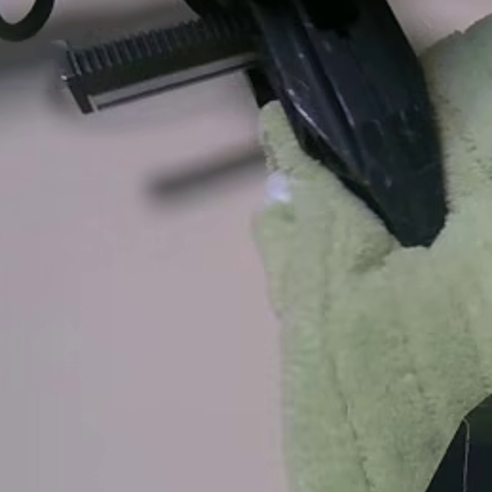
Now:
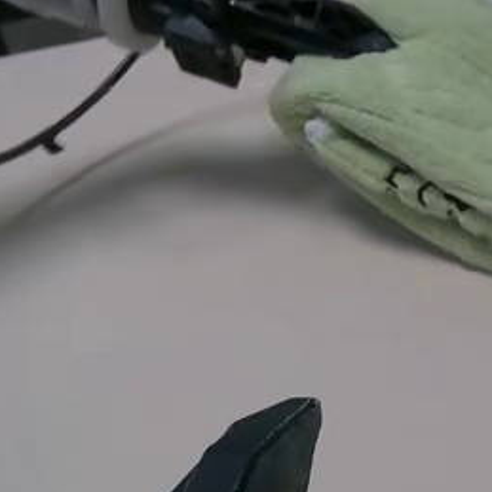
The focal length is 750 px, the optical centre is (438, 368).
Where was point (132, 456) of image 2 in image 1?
[187, 435]
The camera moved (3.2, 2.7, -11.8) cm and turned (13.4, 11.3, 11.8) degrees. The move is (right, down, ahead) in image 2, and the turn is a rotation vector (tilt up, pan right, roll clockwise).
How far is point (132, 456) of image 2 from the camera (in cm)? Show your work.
In image 1: (187, 435)
Lens distortion: small
Corrected for the turn = (187, 435) rotated by (-13.4, -11.3, -11.8) degrees = (29, 710)
Disparity in y = 710 − 456 = 254 px
Pixels from centre = 710 − 368 = 342 px
Depth = (focal length × move down − pixels from centre × move ahead) ÷ disparity = (750 × 2.7 − 342 × (-11.8)) ÷ 254 = (2025 − (-4035.6)) ÷ 254 = 6060.6 ÷ 254 = 23.9 cm
